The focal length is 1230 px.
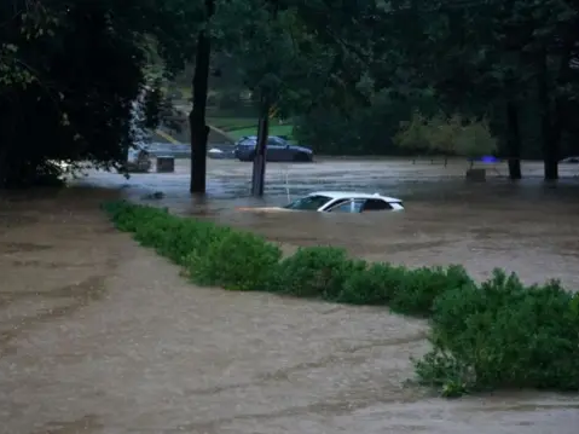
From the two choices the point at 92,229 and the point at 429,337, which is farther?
the point at 92,229

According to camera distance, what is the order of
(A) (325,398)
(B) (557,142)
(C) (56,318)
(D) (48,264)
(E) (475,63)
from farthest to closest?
(B) (557,142) > (E) (475,63) > (D) (48,264) > (C) (56,318) > (A) (325,398)

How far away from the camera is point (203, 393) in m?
9.72

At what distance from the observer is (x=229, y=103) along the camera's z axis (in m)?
72.8

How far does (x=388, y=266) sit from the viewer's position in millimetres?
15107

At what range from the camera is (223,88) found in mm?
63847

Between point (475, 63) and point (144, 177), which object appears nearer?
point (475, 63)

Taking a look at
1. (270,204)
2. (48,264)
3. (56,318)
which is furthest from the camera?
(270,204)

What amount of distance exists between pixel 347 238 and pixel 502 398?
565 inches

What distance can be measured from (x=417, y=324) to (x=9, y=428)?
578cm

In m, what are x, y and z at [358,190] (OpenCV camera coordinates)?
(2.30, -0.89, 41.03)

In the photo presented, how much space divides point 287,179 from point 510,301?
3975 centimetres

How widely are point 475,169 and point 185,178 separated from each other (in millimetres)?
12593

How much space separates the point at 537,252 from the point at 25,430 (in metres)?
14.7

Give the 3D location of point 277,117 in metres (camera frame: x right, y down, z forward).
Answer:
(-0.41, -3.36, 41.59)

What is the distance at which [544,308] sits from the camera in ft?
33.4

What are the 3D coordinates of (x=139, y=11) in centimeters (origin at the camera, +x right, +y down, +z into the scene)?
(-419, -575, 3426)

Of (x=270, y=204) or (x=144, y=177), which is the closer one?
(x=270, y=204)

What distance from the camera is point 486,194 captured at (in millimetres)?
40458

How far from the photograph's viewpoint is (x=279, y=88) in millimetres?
36033

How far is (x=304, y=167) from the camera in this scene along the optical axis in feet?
209

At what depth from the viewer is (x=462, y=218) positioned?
98.4 ft

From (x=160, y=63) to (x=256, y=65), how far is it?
7.25 metres
